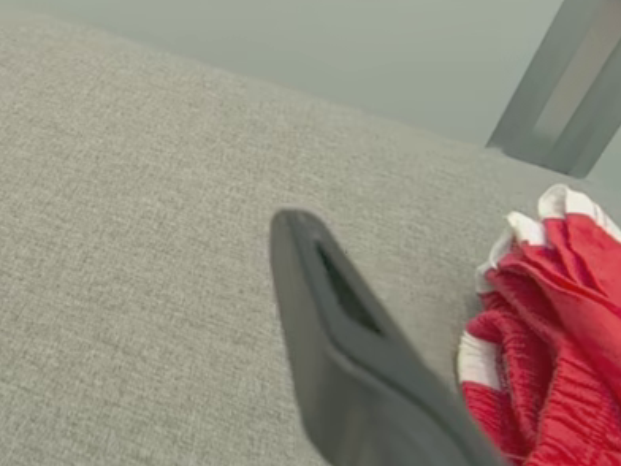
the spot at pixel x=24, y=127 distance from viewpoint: 13.2 inches.
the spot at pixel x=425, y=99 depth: 30.9 inches.
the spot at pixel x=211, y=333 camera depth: 10.8 inches.
